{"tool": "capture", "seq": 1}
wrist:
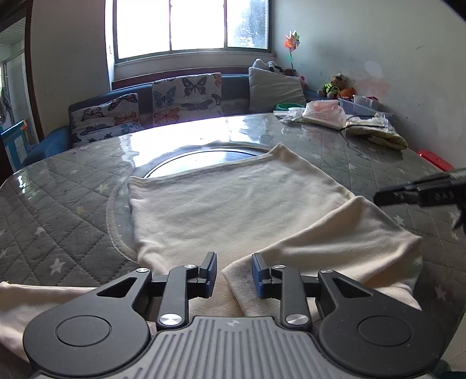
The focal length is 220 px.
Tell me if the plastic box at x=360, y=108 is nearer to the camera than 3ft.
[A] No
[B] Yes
A
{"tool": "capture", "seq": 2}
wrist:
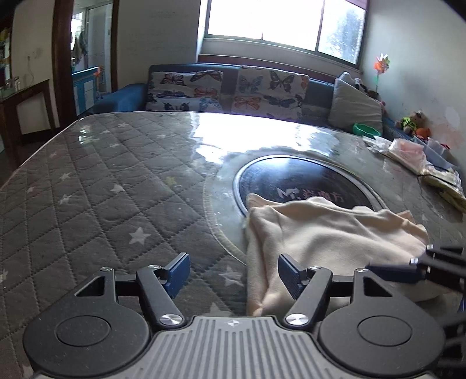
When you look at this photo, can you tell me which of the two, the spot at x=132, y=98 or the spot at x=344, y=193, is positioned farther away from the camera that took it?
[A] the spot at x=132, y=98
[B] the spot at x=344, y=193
A
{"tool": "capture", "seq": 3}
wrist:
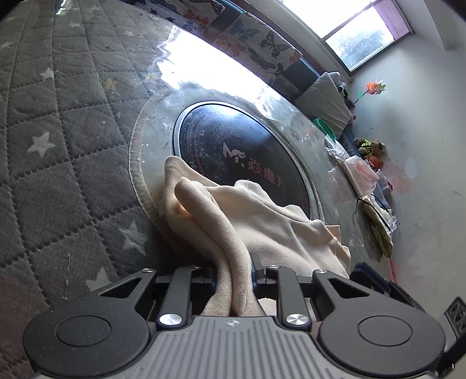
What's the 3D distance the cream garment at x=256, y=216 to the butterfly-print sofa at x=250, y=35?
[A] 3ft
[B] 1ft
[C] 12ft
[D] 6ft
D
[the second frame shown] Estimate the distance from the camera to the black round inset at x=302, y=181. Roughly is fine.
1ft.
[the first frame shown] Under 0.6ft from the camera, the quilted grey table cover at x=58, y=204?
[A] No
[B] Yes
A
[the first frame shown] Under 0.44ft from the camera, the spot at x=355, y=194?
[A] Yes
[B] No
B
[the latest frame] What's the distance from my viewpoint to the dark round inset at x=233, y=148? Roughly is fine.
1ft.
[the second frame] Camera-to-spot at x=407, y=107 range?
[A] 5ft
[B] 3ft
A
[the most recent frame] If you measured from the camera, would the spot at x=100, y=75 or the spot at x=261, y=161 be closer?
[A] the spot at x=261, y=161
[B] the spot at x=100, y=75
B
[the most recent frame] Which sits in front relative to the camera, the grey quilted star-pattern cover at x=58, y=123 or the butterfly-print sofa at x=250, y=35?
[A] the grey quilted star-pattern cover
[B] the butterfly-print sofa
A
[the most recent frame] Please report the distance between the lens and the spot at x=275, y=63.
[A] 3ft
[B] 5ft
B
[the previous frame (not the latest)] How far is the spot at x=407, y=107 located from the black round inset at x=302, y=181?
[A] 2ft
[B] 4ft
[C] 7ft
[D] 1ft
C
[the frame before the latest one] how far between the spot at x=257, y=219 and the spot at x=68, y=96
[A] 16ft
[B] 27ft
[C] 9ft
C
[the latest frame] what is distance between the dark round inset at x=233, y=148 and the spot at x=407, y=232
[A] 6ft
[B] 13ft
A
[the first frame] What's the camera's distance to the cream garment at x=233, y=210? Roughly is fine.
1ft.
